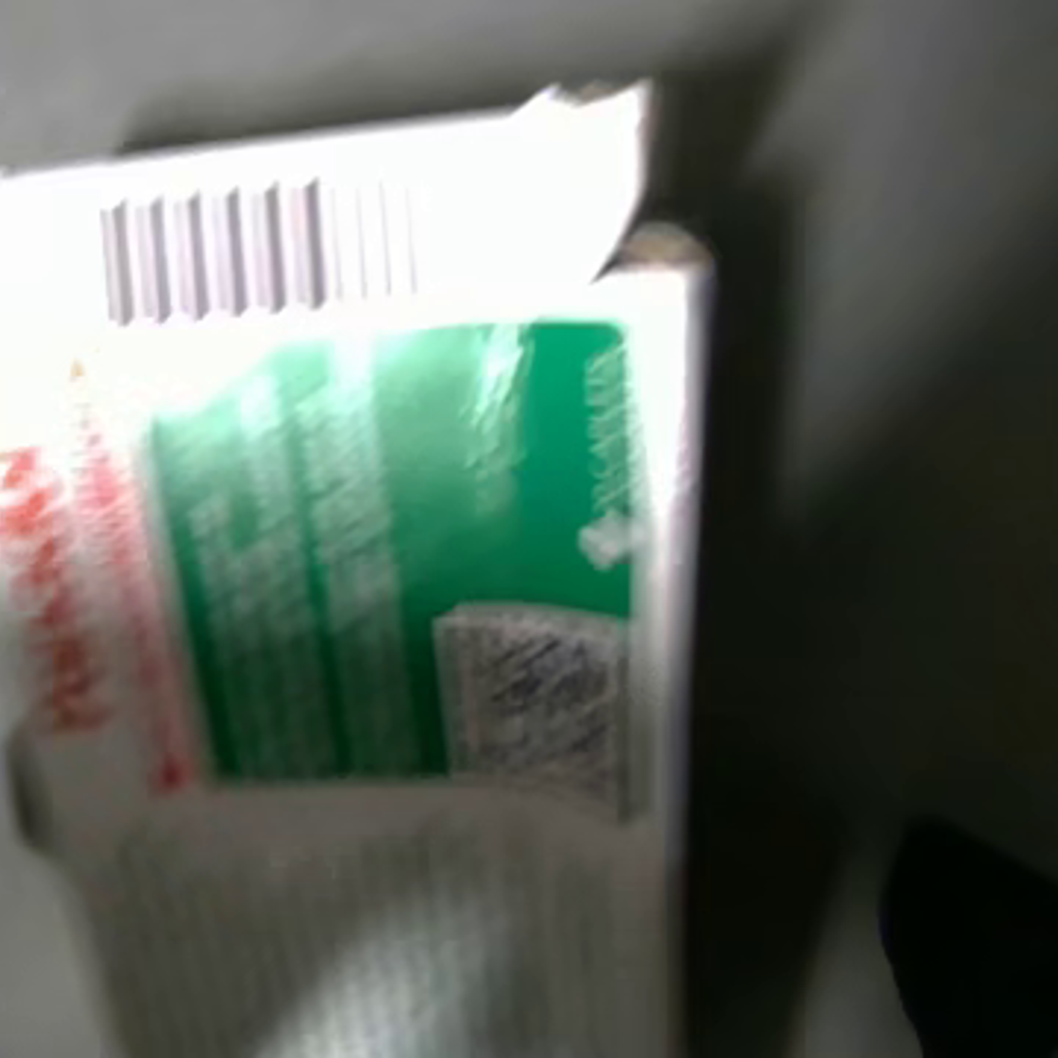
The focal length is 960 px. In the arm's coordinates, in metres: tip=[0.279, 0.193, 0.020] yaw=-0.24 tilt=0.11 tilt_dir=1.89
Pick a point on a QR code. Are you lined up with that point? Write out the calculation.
QR code: pixel (530, 659)
Going straight down, the gripper lands at: (429, 845)
Gap right in the picture: about 0.008 m
Gap up in the picture: about 0.035 m
Picture right, in the arm's axes = (cos(yaw), sin(yaw)) = (cos(-0.24), sin(-0.24)) = (0.971, -0.238)
Picture up, in the arm's axes = (-sin(yaw), cos(yaw)) = (0.238, 0.971)
Move = gap right * picture right + gap up * picture up = 0.008 * (0.971, -0.238) + 0.035 * (0.238, 0.971) = (0.016, 0.032) m
New position = tip + move = (0.279, 0.193) + (0.016, 0.032) = (0.295, 0.225) m
Length of the move = sqrt(0.016^2 + 0.032^2) = 0.036 m
Lined up (within 0.02 m)? 0.036 >= 0.02, so no
